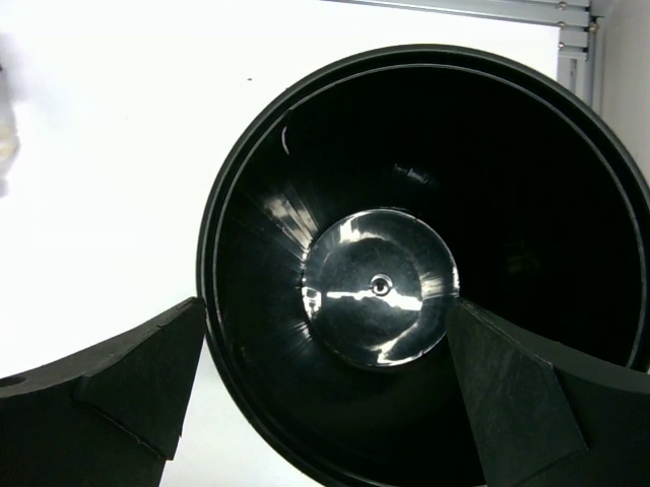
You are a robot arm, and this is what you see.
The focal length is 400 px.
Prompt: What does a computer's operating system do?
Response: It manages the computer's hardware and lets other programs run on it.

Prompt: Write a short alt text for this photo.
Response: A view from above into a round, glossy black container on a white surface, with two dark gripper fingers at the bottom of the frame.

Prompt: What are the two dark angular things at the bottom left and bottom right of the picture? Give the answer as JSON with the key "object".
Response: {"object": "gripper fingers"}

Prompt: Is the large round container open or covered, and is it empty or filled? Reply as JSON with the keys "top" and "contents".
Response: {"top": "open", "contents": "empty"}

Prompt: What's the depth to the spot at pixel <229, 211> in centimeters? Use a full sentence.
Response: Seen from the camera, the spot at pixel <229, 211> lies at a depth of 21.7 cm.

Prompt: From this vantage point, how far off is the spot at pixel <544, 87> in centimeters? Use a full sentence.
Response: The camera sees the spot at pixel <544, 87> at a depth of 21.0 cm.

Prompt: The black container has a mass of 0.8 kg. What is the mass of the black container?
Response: The black container has a mass of 0.8 kg.

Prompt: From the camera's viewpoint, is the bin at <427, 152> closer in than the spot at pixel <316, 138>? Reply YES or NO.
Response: NO

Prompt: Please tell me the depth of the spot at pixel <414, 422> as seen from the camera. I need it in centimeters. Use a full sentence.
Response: The camera depth at the spot at pixel <414, 422> is 27.9 cm.

